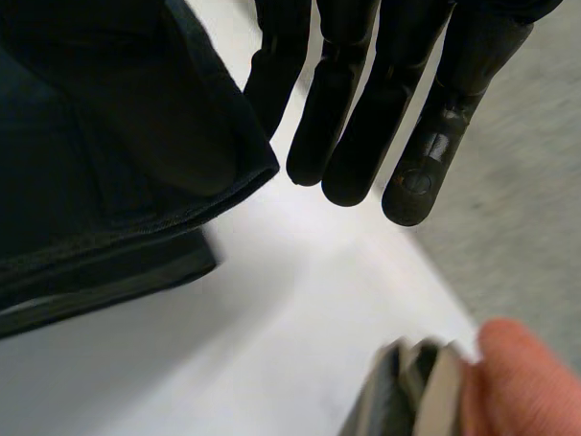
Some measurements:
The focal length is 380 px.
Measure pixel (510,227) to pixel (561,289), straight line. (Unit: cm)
10.9 cm.
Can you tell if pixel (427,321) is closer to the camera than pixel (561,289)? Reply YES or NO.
YES.
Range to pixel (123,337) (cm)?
17.8 cm.
